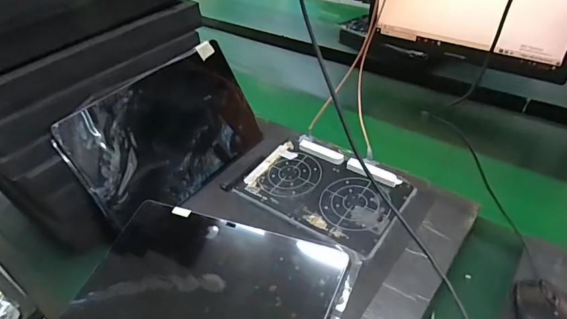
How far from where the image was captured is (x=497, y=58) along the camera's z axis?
69.8 centimetres

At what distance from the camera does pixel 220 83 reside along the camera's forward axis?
1.941 ft

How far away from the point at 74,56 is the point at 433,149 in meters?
0.62

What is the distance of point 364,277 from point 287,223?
0.382 feet

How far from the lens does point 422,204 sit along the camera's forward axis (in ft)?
1.68

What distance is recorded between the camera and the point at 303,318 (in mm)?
296

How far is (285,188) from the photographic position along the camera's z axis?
551 millimetres

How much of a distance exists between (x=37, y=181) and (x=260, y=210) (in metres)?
0.26

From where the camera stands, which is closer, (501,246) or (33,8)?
(33,8)

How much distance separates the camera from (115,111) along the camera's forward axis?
0.49m

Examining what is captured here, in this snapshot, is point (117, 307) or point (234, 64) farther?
point (234, 64)

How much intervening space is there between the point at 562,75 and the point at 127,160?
2.225 feet

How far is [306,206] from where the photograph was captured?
0.52 metres

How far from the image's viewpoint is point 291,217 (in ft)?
1.68

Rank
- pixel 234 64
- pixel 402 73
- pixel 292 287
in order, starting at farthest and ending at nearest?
pixel 234 64 > pixel 402 73 > pixel 292 287

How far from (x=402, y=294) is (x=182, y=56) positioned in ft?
1.34

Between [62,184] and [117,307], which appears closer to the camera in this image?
[117,307]

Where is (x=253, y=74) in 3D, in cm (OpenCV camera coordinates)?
(-9.3, -26.3, 124.9)

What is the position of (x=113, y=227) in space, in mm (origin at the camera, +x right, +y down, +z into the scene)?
(-219, 87, 518)

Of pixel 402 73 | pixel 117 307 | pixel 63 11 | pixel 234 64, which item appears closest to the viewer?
pixel 117 307

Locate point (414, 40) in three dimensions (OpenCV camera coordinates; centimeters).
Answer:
(25.4, -23.0, 78.1)

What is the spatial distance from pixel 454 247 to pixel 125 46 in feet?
1.54

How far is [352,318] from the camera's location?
1.345 feet
